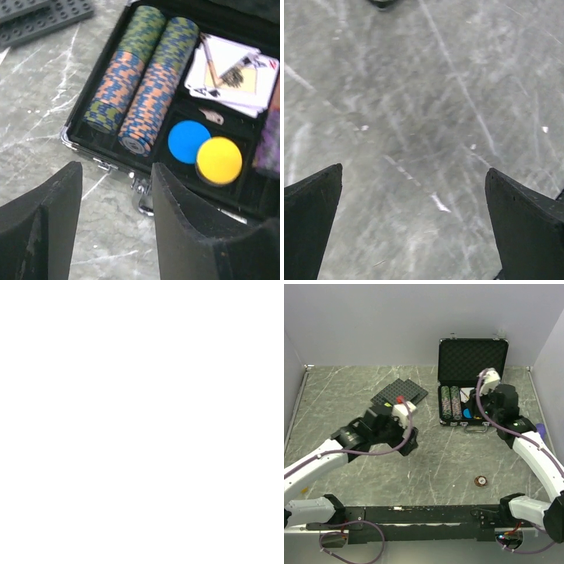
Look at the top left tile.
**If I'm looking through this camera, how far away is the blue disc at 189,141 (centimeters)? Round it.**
36 centimeters.

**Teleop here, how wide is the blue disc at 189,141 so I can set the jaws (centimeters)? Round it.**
Looks like 4 centimeters.

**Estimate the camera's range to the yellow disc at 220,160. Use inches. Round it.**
Close to 13 inches.

